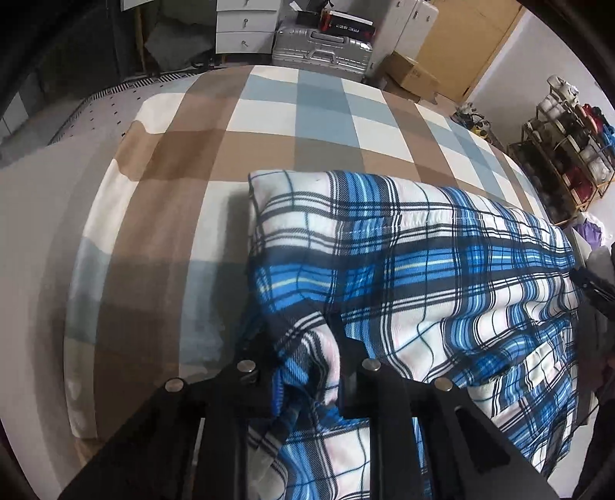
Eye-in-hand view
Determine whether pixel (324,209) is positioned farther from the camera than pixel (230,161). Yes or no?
no
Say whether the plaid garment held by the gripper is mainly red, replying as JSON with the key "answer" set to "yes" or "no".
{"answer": "no"}
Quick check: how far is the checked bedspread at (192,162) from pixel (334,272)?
around 12.4 cm
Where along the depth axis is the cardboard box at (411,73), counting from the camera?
around 71.5 cm
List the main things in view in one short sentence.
A blue plaid garment held by dark grippers, a checked bedspread, white drawers, a silver suitcase, a cardboard box and a rack of shoes are in view.
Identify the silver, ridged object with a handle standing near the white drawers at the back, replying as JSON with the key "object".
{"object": "suitcase"}
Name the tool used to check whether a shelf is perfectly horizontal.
A spirit level
